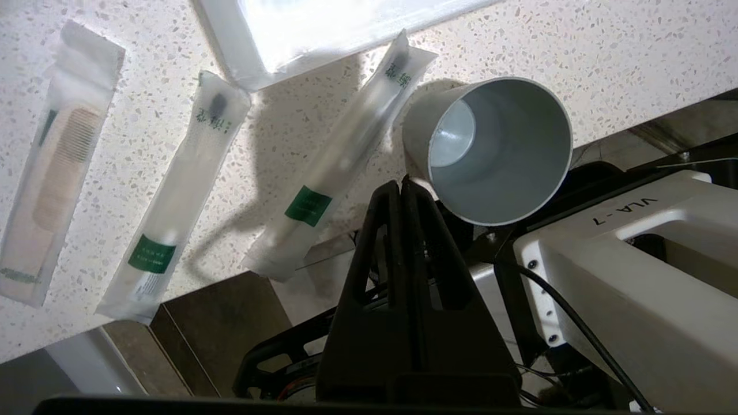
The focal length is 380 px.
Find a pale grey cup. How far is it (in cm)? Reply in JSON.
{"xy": [488, 128], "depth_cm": 27.5}
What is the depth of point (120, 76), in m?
0.263
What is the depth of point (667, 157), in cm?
40.3
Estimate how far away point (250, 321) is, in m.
0.832
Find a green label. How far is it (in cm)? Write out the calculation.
Pixel: (308, 206)
Opposite edges: (299, 220), (316, 192)
Apparent size = √((316 − 299)² + (220 − 192)²) = 33 px
True size ≈ 2.7 cm
Distance from the camera = focal length × true size ÷ apparent size = 380 × 2.7 ÷ 33 = 31.1 cm
